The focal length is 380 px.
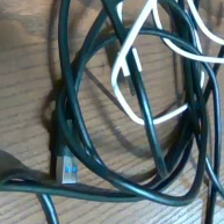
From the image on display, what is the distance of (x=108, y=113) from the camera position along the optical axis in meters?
0.211

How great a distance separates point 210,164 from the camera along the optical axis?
283 millimetres

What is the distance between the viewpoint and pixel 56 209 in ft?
0.588

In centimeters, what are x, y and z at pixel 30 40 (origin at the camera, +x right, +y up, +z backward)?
(-3.9, 3.4, -17.5)

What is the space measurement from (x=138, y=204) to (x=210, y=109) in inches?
4.28

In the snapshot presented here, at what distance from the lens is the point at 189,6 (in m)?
0.271

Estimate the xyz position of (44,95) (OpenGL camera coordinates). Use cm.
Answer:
(-3.2, 0.8, -17.9)

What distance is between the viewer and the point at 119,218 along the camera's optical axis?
210 millimetres

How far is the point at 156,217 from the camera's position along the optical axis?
0.235 meters

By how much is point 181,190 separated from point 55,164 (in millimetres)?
109

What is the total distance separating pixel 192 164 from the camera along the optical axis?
10.58 inches

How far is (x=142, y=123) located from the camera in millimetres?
227

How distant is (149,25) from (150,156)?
0.084 meters

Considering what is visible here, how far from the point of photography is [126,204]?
0.216 m

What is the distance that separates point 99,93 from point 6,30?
2.49 inches

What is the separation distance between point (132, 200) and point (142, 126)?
0.154 feet

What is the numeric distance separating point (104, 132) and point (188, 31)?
0.099 metres

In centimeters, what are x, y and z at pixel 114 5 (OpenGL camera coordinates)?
(0.1, 5.6, -19.5)
